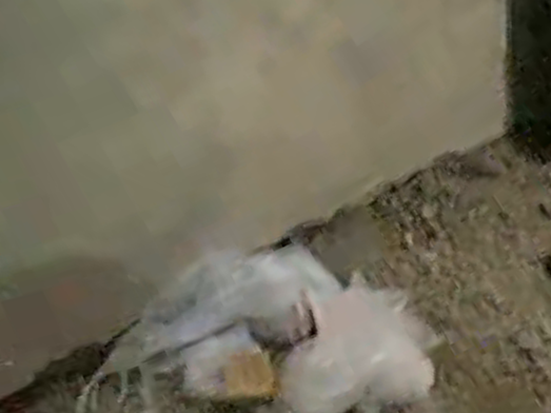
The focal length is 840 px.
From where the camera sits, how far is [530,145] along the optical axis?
0.95 meters

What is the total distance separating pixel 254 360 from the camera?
2.298 feet

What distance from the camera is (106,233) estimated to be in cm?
73.7

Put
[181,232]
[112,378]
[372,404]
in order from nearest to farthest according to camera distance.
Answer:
1. [372,404]
2. [112,378]
3. [181,232]

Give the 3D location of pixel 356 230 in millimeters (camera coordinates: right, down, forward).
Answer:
(84, 25, 874)

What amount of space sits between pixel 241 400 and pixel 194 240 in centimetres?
18.1

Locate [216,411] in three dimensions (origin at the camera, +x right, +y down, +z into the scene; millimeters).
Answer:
(-47, 161, 658)

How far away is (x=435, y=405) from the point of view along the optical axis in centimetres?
64.2

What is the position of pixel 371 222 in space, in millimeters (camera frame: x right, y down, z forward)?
(101, 17, 890)

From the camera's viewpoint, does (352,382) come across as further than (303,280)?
No

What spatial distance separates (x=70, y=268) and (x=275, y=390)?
0.22 m

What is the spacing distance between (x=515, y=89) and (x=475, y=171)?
110 mm

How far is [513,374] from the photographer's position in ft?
2.20

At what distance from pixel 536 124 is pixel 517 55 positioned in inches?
3.24

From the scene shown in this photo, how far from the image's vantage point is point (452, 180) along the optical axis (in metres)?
0.92

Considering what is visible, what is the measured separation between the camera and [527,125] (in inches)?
37.82

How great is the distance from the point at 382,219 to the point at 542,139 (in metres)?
0.22

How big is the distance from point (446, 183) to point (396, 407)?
1.127 feet

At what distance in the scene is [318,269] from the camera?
768mm

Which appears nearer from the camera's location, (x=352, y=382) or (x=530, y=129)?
(x=352, y=382)

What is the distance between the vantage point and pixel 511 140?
0.95 metres

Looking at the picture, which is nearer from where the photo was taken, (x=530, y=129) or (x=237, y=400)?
(x=237, y=400)

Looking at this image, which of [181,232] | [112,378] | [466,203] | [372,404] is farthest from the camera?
[466,203]
